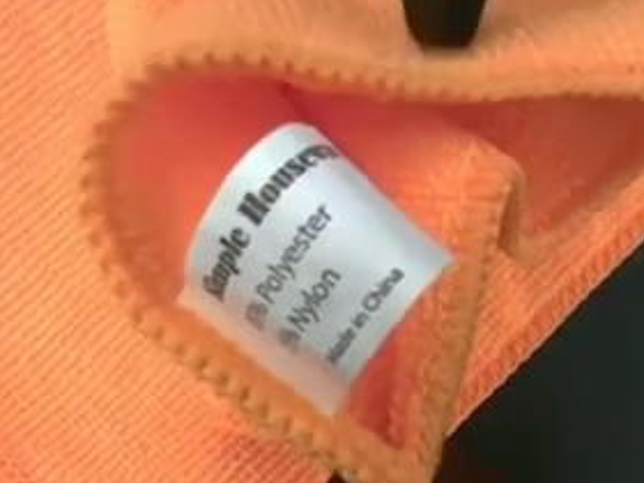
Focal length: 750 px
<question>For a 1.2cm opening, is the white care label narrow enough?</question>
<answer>No</answer>
